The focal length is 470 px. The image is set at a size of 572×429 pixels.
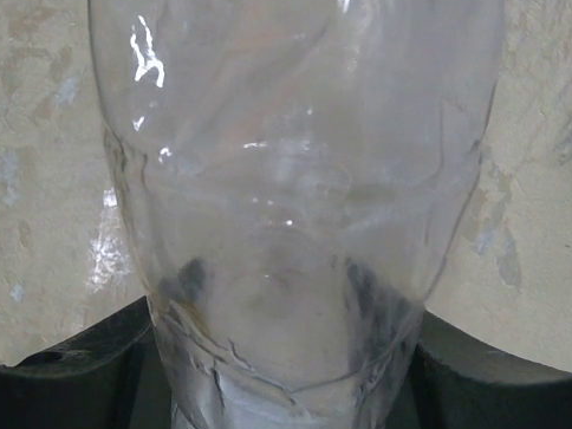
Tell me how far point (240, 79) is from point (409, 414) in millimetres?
202

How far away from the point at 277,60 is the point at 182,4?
5.6 centimetres

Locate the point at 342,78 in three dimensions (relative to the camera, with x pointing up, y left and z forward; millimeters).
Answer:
(73, -30, 251)

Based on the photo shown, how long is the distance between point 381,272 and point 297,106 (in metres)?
0.102

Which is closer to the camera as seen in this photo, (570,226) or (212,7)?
(212,7)

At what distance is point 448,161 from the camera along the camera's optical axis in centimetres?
25.8

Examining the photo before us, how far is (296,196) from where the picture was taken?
0.250 m

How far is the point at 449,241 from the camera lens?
260mm

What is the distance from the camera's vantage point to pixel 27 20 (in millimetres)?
233

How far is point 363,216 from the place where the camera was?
0.254 m

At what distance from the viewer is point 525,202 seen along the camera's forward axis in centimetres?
26.1

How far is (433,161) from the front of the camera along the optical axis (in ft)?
0.847

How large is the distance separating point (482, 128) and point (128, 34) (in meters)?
0.196

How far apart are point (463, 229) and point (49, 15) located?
0.247 metres

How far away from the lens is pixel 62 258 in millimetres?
242

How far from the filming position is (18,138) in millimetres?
236

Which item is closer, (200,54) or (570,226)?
(200,54)

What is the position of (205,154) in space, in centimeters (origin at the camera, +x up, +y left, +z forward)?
(3.2, 4.3, 24.6)

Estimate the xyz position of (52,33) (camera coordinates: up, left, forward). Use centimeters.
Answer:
(9.2, 11.9, 23.4)

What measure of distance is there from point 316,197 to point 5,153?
16.3cm
